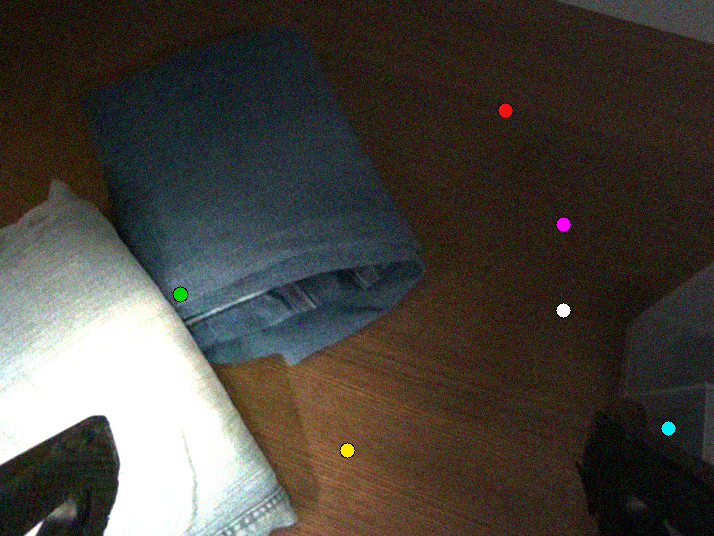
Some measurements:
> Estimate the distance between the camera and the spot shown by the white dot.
36.6 centimetres
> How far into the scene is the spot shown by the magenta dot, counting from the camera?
39.4 centimetres
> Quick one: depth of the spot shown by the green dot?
30.6 centimetres
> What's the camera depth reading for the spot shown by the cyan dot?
30.0 centimetres
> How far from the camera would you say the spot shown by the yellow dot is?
32.3 centimetres
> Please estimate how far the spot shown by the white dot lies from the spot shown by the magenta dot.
7.4 centimetres
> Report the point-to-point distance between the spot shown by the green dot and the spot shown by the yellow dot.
15.0 centimetres
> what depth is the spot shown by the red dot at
43.6 centimetres
